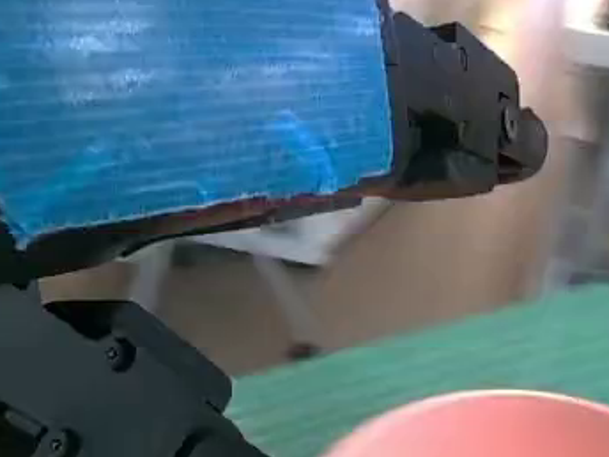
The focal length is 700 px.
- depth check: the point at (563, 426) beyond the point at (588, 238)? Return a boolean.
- false
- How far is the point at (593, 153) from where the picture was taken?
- 107.4 cm
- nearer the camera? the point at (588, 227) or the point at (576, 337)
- the point at (576, 337)
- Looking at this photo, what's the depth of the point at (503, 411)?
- 30.8 cm
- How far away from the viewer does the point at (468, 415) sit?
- 30.7 cm
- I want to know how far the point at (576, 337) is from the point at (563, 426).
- 20.4 cm
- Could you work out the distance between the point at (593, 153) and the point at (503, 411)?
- 87.5 cm
